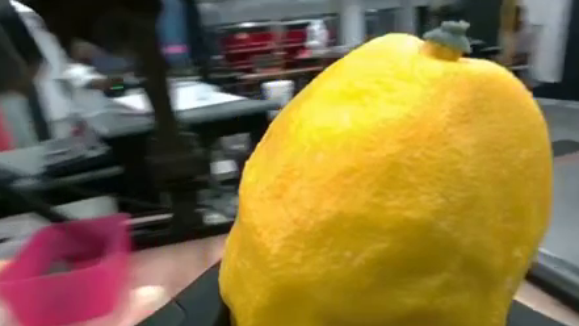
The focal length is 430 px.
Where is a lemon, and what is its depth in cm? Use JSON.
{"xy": [390, 228], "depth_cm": 5.5}
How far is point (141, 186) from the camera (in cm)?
98.3
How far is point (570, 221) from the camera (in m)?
2.705
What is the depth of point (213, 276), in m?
0.085
